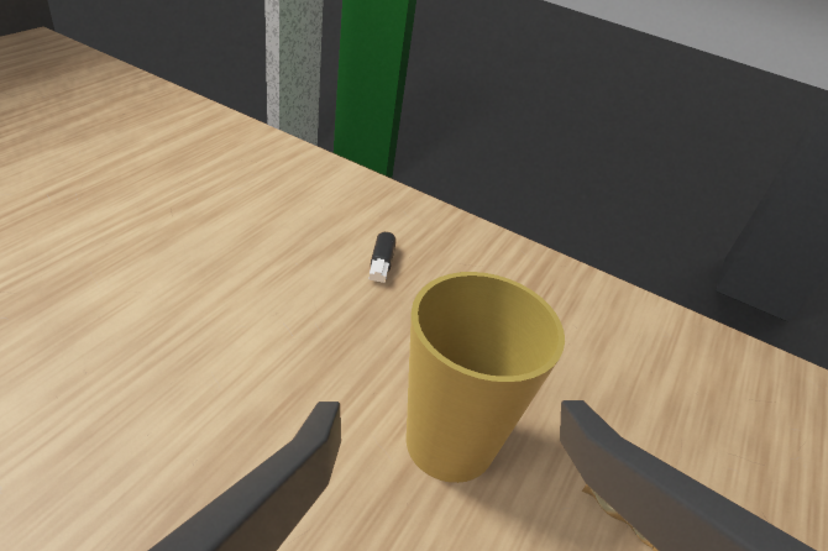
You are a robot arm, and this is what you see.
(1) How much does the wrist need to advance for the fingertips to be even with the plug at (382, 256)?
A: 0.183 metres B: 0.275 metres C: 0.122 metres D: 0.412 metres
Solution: B
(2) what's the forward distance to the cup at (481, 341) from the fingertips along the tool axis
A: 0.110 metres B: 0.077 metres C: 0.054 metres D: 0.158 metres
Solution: D
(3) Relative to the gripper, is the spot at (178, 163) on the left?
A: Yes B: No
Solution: A
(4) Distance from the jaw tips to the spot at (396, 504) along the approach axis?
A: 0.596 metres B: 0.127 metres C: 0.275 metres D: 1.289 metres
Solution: B
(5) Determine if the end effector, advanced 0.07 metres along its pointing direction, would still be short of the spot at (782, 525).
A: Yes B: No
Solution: A
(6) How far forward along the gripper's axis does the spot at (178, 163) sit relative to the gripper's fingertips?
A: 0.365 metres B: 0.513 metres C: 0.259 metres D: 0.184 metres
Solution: A
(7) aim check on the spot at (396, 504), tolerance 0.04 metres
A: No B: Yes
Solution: A
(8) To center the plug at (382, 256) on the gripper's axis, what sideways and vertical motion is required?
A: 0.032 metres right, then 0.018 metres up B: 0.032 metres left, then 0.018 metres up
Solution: B
